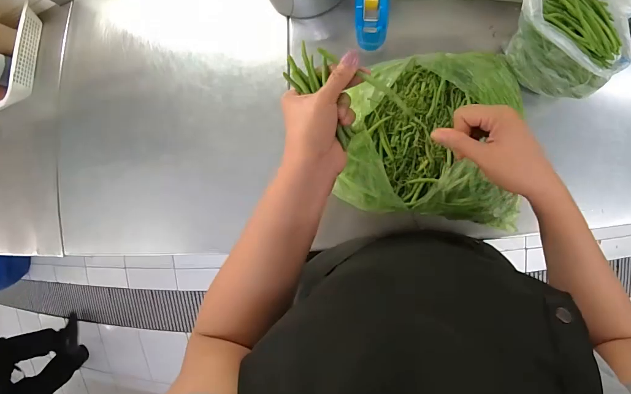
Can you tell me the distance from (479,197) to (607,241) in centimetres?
137.7

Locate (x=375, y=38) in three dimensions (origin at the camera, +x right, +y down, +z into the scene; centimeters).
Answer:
(8.2, -23.6, 52.2)

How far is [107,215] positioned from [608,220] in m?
0.956

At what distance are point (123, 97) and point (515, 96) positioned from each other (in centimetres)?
68.0

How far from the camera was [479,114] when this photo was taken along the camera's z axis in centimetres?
34.1

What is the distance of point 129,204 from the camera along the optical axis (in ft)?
2.217

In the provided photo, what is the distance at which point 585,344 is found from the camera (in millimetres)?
186

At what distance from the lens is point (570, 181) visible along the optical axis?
537 mm

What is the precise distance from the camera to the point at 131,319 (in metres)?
1.639

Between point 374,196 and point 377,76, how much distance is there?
17.6cm

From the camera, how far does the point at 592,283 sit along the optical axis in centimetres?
29.6

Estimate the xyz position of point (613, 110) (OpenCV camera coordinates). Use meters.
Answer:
(0.522, -0.162, 0.506)

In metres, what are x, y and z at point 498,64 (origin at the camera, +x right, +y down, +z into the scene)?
(0.266, -0.202, 0.492)

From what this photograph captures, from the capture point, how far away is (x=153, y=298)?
159.6 centimetres

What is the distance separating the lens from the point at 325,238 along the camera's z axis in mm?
601

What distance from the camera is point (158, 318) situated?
63.05 inches
